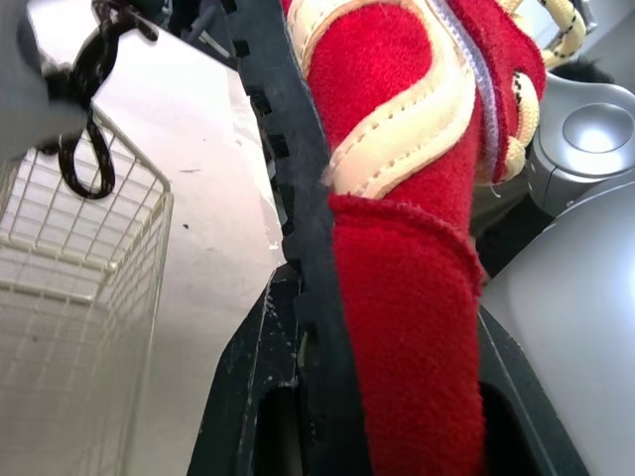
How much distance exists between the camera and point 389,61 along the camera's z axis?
65 millimetres

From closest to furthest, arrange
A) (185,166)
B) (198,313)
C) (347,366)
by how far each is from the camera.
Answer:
(347,366)
(198,313)
(185,166)

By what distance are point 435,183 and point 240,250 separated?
35.1 centimetres

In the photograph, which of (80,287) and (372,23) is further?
(80,287)

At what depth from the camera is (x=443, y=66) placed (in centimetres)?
6.5

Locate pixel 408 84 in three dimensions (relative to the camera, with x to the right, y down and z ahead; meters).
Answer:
(0.014, -0.024, 0.063)

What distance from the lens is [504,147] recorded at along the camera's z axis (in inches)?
2.90

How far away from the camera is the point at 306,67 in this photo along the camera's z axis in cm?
7.3

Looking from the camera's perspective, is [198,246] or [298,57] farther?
[198,246]

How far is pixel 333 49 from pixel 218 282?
0.990 ft

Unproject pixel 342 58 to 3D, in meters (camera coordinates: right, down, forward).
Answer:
(0.004, -0.031, 0.069)

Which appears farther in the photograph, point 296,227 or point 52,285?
point 52,285

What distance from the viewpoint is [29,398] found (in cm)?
20.1

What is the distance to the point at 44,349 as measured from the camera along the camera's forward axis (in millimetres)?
221

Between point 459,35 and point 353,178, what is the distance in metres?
0.033

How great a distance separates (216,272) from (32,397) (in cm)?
16.9

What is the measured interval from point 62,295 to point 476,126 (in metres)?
0.269

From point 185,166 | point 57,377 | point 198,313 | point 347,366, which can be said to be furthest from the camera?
point 185,166

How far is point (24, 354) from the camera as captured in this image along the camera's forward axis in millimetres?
213

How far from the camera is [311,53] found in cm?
7.3

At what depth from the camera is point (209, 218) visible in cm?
39.7

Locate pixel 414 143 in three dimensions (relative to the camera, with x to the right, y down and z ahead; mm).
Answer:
(14, -14, 61)
